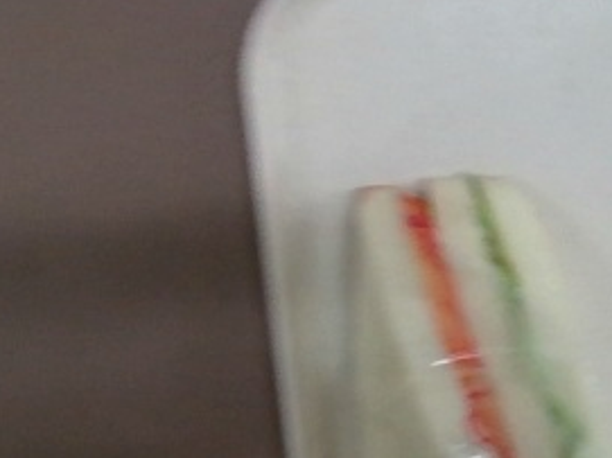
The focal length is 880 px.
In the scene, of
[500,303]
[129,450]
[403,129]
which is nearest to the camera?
[500,303]

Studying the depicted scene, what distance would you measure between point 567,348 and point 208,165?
125 millimetres

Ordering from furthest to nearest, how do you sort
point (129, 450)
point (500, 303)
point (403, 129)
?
1. point (129, 450)
2. point (403, 129)
3. point (500, 303)

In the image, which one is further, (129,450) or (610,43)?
(129,450)

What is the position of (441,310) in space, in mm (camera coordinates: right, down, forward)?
(38, 23, 243)

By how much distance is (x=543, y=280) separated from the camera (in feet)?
0.88

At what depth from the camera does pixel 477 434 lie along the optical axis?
9.00 inches

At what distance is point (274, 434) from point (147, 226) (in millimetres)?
80

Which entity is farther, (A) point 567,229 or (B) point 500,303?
(A) point 567,229

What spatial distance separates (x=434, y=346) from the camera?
0.24 metres

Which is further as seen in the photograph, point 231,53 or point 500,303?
point 231,53

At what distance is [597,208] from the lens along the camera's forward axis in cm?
26.8

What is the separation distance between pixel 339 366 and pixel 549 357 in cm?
6.8

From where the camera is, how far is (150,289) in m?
0.28

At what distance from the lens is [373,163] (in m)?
0.27

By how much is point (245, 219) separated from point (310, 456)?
0.264 feet

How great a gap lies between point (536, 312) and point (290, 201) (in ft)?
0.27

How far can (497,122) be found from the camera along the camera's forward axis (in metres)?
0.27

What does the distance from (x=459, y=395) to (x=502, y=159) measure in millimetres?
77

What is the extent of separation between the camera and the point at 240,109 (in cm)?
27.4

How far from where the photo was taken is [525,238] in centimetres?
26.9

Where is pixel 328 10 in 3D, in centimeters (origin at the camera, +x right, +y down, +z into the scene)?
(0.7, -6.3, 26.7)

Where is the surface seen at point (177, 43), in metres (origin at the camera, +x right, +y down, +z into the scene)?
(-0.039, -0.055, 0.274)
